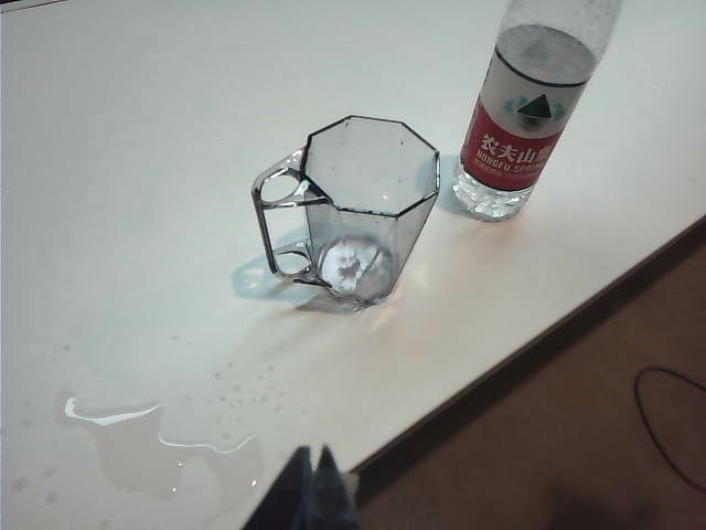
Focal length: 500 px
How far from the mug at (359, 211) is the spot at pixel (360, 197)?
3.2in
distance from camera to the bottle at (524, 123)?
13.1in
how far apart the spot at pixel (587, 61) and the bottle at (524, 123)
2.0in
